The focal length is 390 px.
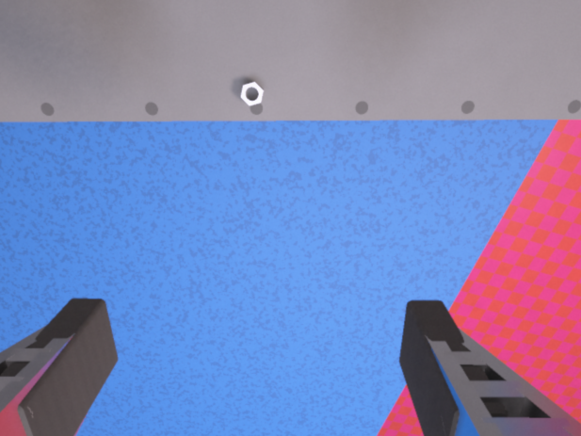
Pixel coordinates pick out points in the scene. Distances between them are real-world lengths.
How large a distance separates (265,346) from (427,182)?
147mm

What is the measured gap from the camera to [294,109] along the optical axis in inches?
7.54

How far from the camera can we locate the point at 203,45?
0.180 meters

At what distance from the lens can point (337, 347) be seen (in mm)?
258

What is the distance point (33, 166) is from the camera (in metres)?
0.207

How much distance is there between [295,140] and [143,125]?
0.078 meters

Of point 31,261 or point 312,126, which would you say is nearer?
point 312,126

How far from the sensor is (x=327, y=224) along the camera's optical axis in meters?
0.220

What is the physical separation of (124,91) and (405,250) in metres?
0.173

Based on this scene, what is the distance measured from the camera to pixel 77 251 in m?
0.229

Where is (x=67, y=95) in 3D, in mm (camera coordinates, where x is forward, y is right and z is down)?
(190, -109, -60)

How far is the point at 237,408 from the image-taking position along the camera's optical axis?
0.929 feet

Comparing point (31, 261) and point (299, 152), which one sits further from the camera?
point (31, 261)

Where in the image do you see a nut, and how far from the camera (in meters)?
(247, 98), 0.185 meters

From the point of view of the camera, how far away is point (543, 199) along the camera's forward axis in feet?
3.894

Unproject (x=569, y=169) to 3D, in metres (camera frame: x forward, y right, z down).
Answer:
(1.147, 0.827, -0.143)

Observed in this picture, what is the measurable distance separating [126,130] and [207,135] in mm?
41
